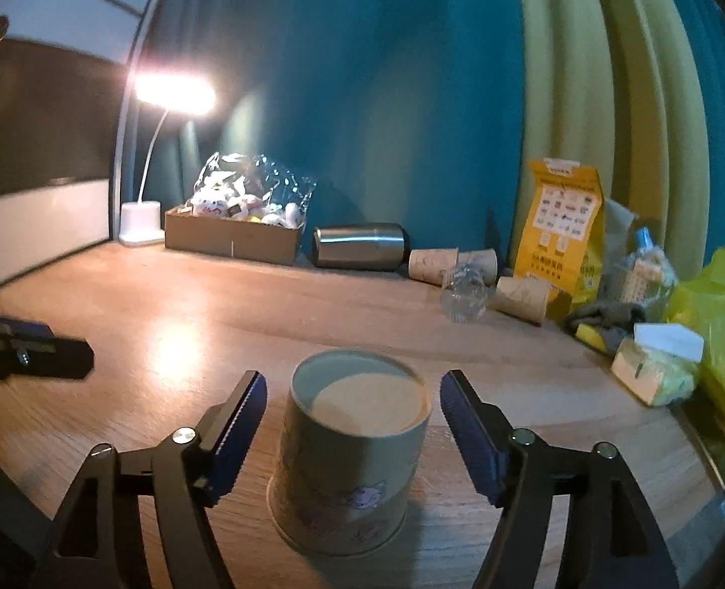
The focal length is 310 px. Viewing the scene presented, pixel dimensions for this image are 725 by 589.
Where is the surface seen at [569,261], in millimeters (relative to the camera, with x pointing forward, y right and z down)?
(405, 326, -51)

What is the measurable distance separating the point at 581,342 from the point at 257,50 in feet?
2.508

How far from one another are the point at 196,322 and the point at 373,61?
21.64 inches

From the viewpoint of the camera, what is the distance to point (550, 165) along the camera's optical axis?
1.336 ft

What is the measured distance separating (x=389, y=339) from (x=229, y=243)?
1.096 ft

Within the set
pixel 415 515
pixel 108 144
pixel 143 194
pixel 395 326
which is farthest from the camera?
pixel 143 194

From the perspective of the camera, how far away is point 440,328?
14.40 inches

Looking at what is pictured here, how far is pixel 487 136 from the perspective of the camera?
53.2 centimetres

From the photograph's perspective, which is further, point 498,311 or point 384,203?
point 384,203

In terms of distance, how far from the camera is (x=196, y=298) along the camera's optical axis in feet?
1.079

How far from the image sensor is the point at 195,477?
2.41 inches

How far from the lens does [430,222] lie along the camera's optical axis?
1.954 feet

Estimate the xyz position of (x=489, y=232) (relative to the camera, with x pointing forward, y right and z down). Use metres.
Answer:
(0.610, 0.272, -0.132)

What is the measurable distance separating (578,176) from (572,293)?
0.183 m

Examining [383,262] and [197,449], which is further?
[383,262]

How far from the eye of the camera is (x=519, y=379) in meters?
0.275

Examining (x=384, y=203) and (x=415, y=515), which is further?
(x=384, y=203)

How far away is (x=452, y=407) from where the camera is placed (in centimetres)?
10.5

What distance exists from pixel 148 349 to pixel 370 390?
0.715 ft

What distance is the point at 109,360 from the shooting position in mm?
188

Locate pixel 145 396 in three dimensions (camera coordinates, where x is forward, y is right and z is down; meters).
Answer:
(0.171, -0.153, 0.073)

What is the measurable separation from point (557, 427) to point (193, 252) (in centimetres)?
57.7

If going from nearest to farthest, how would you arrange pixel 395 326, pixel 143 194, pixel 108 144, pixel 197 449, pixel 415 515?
pixel 197 449, pixel 415 515, pixel 395 326, pixel 108 144, pixel 143 194
